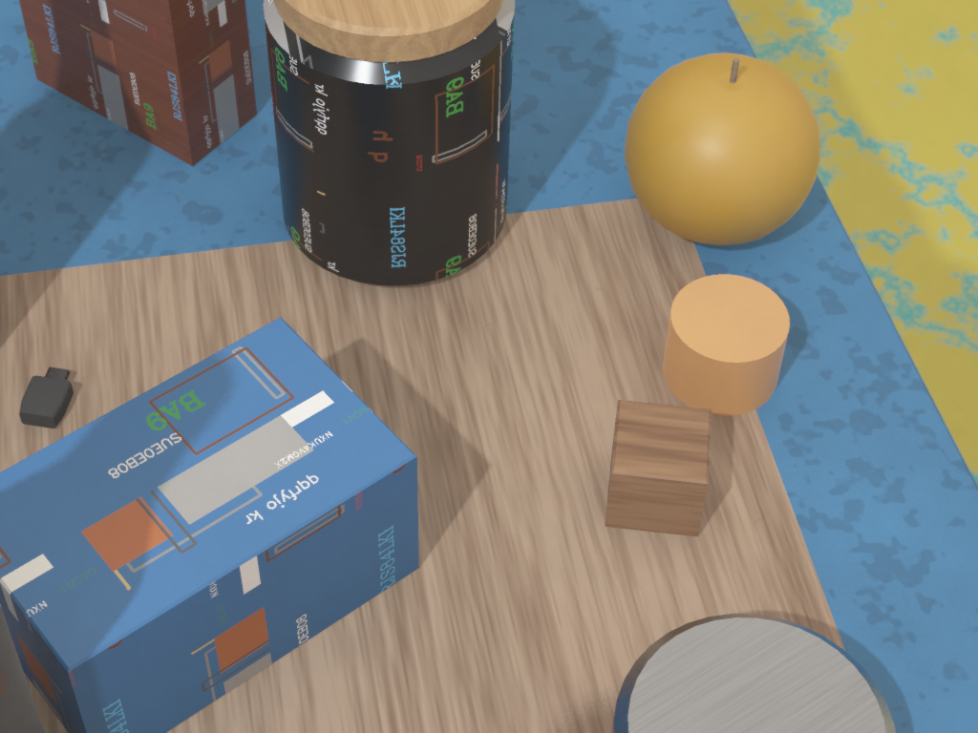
- pixel [127, 714]–the plug seen at [47, 399] distance (inches): 5.7
- distance from camera to the cube seen at [658, 468] (inches): 23.5
- the cylinder seen at [725, 344] depth (inches): 25.1
- camera range to pixel [127, 714] (inches): 21.3
- pixel [212, 44] farther than pixel [414, 64] by (inches): 3.8
